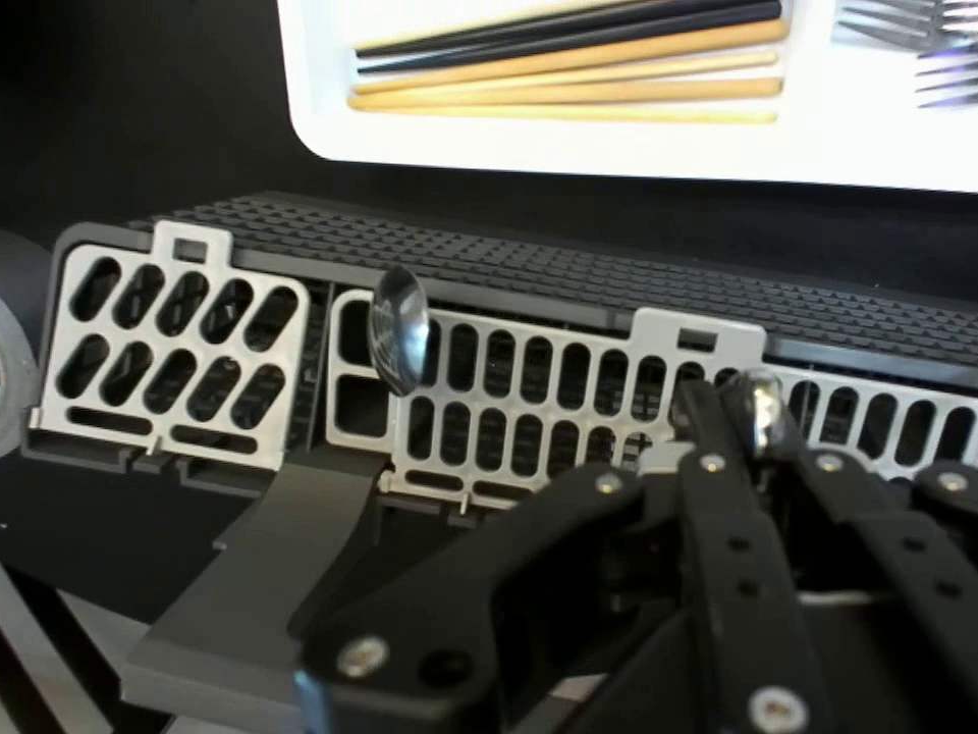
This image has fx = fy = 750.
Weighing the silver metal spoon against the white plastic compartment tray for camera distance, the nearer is the silver metal spoon.
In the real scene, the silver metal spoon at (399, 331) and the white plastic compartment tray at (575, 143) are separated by 16.4 cm, point to point.
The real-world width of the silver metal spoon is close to 1.7 cm.
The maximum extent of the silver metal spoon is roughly 3.8 cm.
